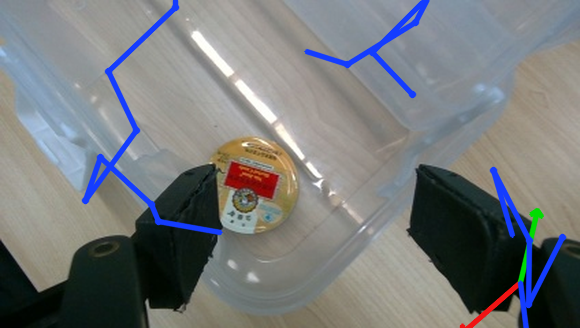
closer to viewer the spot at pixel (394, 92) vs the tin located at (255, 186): The tin located at (255, 186).
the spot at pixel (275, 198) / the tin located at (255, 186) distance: 17mm.
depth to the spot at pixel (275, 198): 209mm.
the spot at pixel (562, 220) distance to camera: 244mm.
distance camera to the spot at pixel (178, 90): 247mm.
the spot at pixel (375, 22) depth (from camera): 265mm.
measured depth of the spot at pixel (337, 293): 228mm.
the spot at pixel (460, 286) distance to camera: 76mm.
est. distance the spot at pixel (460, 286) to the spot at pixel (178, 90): 237mm.
